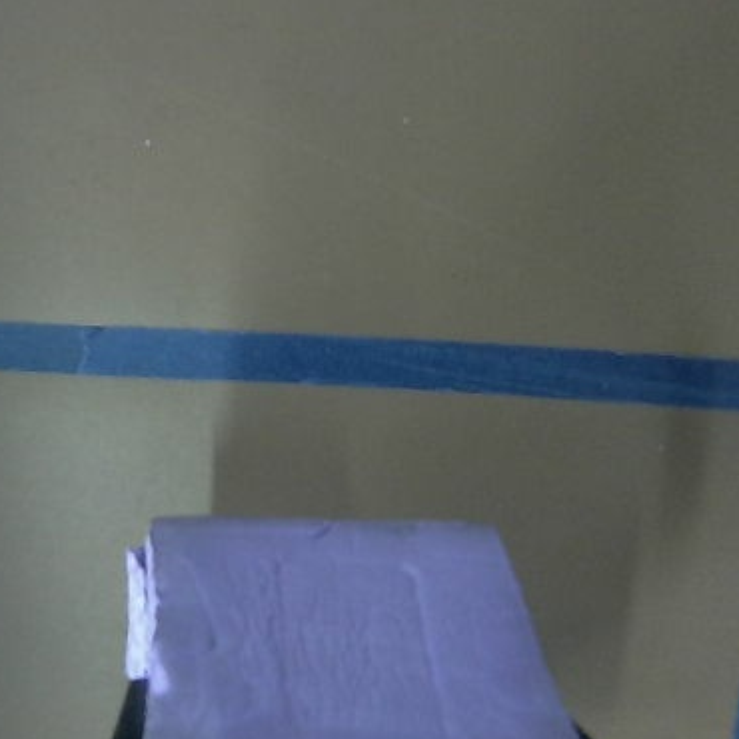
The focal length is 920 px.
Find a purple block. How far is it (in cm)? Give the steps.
Location: (354, 704)
Edges: (150, 689), (554, 689)
Apparent span = 554 - 150 = 404 px
Real span ~ 5.9 cm
Distance from the camera = focal length * real span / apparent span = 920 * 5.9 / 404 = 13.4 cm
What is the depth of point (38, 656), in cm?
19.8
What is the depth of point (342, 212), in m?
0.173
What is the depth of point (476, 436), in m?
0.182
